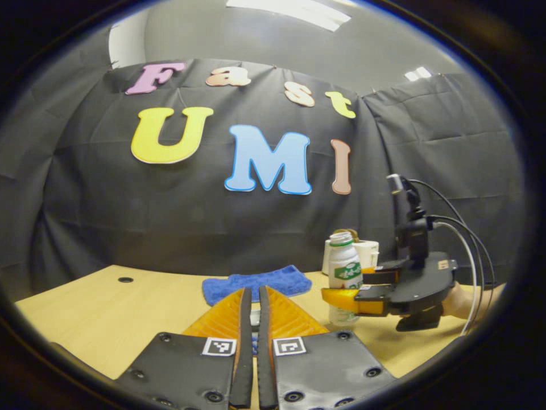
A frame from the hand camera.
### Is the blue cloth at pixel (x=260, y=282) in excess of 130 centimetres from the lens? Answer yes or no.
No.

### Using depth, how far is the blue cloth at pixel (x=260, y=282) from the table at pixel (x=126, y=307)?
41.5 centimetres.

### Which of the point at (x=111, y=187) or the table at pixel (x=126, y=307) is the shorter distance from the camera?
The table at pixel (x=126, y=307).

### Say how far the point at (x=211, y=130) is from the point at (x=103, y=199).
56.0 centimetres.

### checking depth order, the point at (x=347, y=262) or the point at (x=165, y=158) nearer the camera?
The point at (x=347, y=262).

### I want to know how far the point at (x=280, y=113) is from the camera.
79.5 centimetres.

